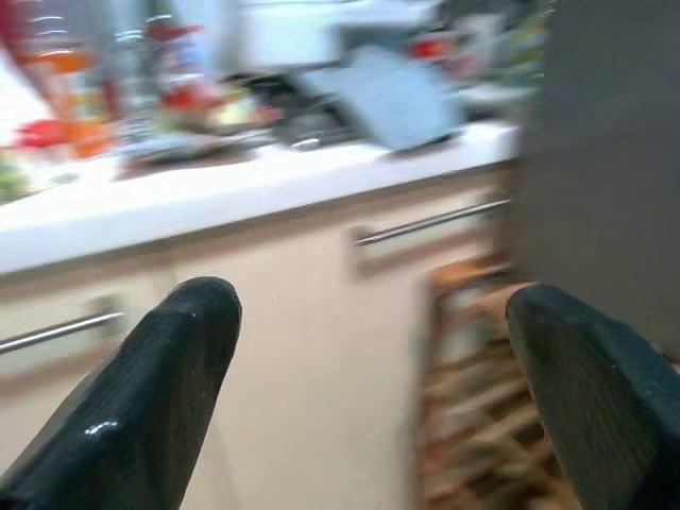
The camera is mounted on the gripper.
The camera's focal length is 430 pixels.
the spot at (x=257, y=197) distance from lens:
0.379 metres
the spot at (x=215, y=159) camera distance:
0.412 metres
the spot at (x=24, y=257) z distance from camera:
0.313 metres
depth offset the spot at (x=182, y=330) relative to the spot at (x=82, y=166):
-0.325 metres
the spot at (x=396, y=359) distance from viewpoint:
0.592 metres
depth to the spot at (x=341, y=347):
0.529 metres
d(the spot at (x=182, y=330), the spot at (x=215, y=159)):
0.367 metres
